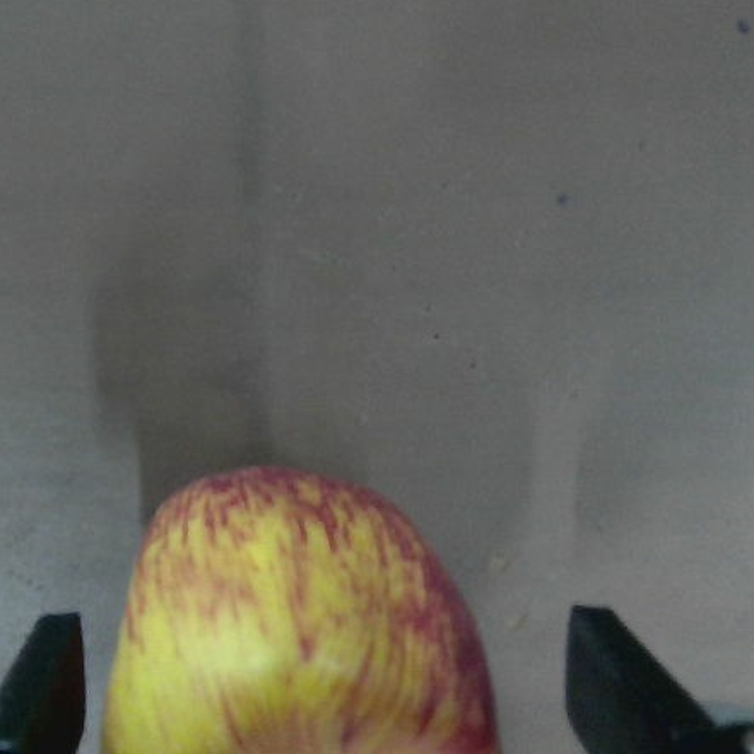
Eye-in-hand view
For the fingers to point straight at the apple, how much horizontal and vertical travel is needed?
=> 0.3 in left; 1.0 in up
